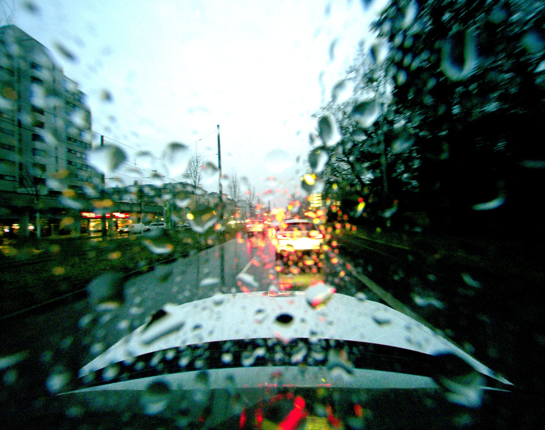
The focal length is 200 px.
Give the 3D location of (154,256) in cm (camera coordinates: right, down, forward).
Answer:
(-485, 168, 814)

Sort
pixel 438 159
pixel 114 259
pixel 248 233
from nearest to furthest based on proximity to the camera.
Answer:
pixel 438 159, pixel 114 259, pixel 248 233

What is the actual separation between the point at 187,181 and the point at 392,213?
12.8 metres

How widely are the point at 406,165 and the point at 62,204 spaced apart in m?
47.2

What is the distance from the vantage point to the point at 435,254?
6.42 meters

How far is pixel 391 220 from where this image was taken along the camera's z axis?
1221 centimetres

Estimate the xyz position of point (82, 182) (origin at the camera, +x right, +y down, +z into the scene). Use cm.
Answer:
(-4716, -745, 4962)

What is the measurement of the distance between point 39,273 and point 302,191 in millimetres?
31443

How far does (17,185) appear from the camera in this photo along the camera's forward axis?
123 feet

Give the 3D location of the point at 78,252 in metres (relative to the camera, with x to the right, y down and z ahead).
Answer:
(-10.55, 2.02, 10.90)

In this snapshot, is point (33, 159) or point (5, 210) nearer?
point (5, 210)

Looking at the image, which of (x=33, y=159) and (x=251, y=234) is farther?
(x=33, y=159)

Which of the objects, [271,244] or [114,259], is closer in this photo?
[271,244]

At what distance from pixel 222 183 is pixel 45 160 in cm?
4663

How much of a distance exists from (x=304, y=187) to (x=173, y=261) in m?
28.9

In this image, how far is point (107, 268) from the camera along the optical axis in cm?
610

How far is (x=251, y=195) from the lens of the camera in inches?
1333

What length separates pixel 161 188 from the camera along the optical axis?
3059 cm

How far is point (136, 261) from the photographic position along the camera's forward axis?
23.3 ft

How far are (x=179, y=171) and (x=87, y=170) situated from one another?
56.9m

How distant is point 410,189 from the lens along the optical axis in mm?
10489

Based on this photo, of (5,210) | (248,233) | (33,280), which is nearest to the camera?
(33,280)

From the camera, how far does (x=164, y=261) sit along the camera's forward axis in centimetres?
727
